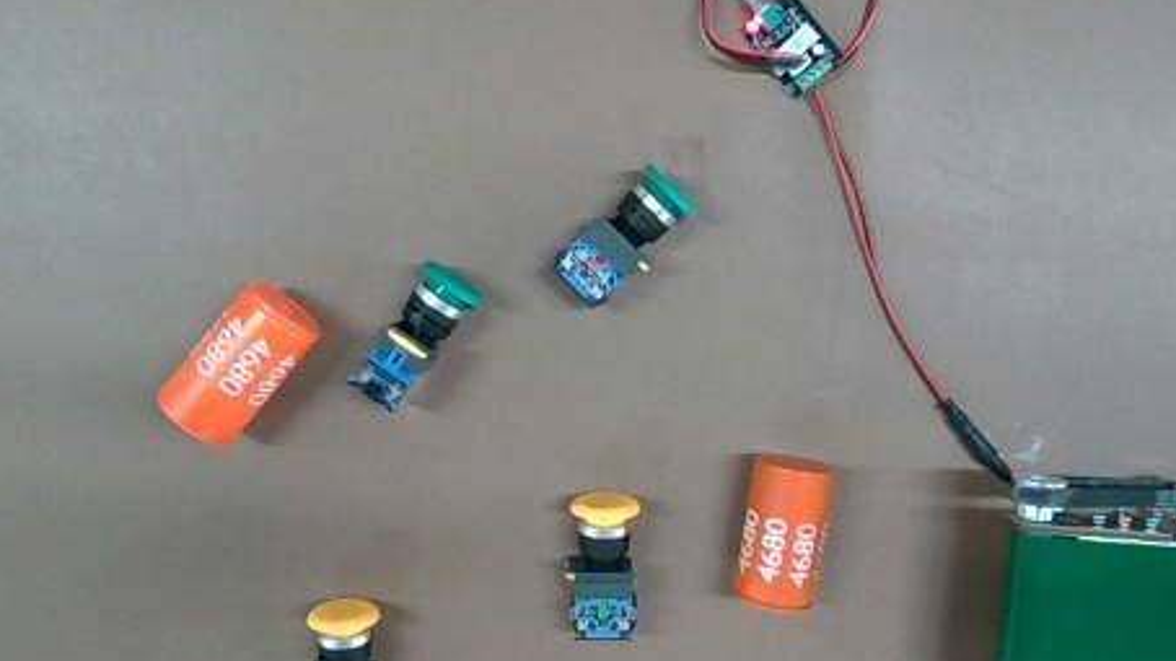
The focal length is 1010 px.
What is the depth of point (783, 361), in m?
0.572
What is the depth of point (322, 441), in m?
0.570
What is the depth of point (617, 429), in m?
0.575
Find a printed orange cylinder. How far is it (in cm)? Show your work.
Location: (265, 333)
Edge pixels: (184, 431), (291, 301)
Apparent size = √((291 - 184)² + (431 - 301)²) = 168 px
Actual size ≈ 8.8 cm
Distance = focal length · actual size / apparent size = 1010 · 8.8 / 168 = 52.9 cm
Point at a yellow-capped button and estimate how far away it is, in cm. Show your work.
Location: (340, 618)
Edge pixels: (306, 619), (376, 619)
Apparent size = 376 - 306 = 70 px
Actual size ≈ 3.8 cm
Distance = focal length · actual size / apparent size = 1010 · 3.8 / 70 = 54.8 cm
